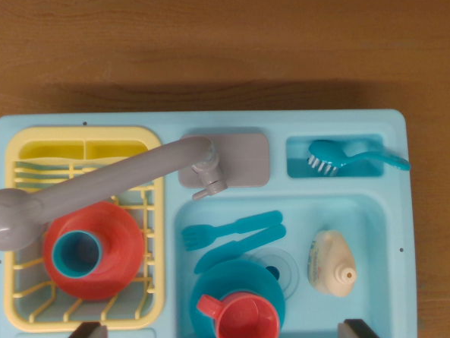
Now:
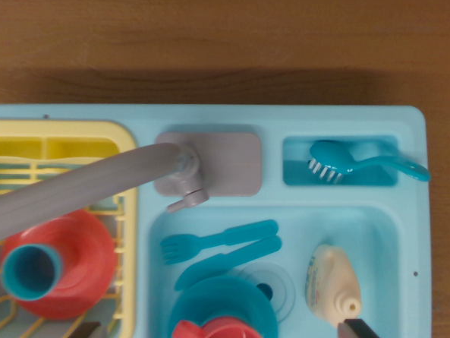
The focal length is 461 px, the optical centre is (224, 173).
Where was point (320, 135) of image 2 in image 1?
[318, 135]
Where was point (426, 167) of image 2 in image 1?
[407, 159]
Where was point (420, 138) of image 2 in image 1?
[401, 135]
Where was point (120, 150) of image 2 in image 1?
[148, 149]
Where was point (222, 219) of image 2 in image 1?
[234, 211]
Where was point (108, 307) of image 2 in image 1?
[138, 288]
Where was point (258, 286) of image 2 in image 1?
[267, 268]
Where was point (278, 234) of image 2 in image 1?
[282, 223]
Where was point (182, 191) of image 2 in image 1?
[205, 181]
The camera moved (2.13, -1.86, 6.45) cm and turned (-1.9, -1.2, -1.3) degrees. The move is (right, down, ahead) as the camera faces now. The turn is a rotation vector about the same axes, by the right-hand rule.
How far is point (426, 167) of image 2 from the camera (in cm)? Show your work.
Same point in image 1: (407, 159)
Lens distortion: small
Corrected for the turn = (407, 159) rotated by (1.9, 1.2, 1.3) degrees = (419, 148)
Shift in y = 148 − 167 = -19 px
Pixels from centre = 148 − 173 = -25 px
Depth = (focal length × move down − pixels from centre × move ahead) / shift = (461 × (-1.86) − (-25) × 6.45) / (-19) = (-857.46 − (-161.25)) / (-19) = -696.21 / (-19) = 36.6 cm
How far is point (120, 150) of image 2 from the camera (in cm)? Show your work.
Same point in image 1: (148, 149)
Lens distortion: small
Corrected for the turn = (148, 149) rotated by (1.9, 1.2, 1.3) degrees = (158, 132)
Shift in x = 158 − 120 = 38 px
Pixels from centre = 158 − 224 = -66 px
Depth = (focal length × move right − pixels from centre × move ahead) / shift = (461 × 2.13 − (-66) × 6.45) / 38 = (981.93 − (-425.7)) / 38 = 1407.63 / 38 = 37.0 cm
